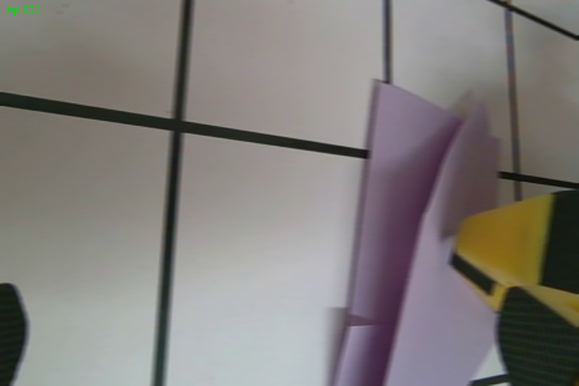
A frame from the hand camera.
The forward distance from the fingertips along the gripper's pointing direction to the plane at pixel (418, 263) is 0.10 m.
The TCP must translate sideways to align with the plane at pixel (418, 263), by 0.07 m to the right.
